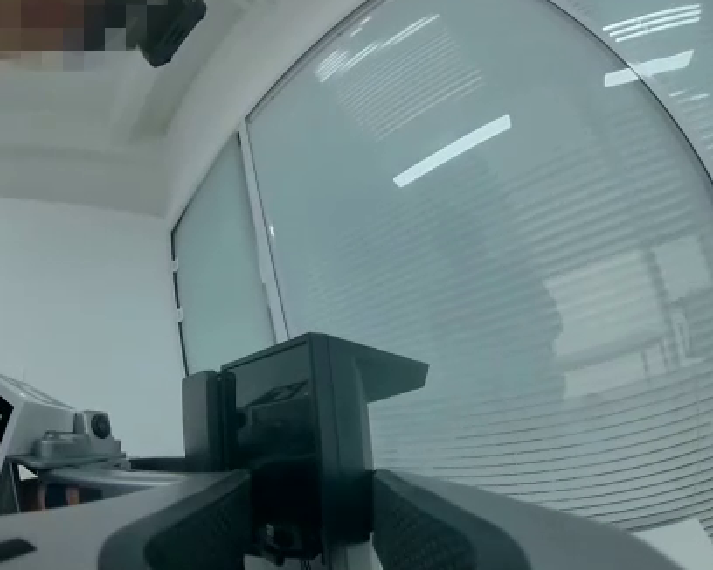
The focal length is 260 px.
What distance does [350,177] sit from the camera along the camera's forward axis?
74.2 cm

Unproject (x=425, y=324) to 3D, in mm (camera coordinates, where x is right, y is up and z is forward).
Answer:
(155, -84, 585)

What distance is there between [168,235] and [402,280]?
1.696 metres

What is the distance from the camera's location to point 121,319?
1116 millimetres

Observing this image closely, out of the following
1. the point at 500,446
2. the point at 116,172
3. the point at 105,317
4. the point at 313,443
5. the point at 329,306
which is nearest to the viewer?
the point at 313,443

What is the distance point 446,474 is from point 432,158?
0.728 m

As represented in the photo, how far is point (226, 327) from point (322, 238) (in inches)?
23.65

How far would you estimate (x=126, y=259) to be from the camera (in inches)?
49.67

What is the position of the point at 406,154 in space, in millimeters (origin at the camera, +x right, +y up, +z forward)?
(129, 326, 656)

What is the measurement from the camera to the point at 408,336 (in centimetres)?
60.2

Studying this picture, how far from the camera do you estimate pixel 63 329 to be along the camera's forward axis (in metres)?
0.839

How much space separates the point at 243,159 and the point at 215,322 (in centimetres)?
73.1

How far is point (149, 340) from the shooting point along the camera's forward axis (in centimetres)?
119.9

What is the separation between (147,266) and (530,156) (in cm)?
185.6

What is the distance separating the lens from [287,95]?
949 millimetres

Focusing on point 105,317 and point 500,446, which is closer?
point 500,446

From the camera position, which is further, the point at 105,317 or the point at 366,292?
the point at 105,317

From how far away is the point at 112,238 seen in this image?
4.038 feet

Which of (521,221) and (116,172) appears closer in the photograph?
(521,221)

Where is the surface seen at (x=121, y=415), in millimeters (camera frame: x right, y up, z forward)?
(-1195, -626, 909)

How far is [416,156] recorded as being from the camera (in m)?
0.640

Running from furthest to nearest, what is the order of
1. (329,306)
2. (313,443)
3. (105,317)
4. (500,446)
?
(105,317), (329,306), (500,446), (313,443)

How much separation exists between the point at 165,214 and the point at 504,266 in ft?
6.759
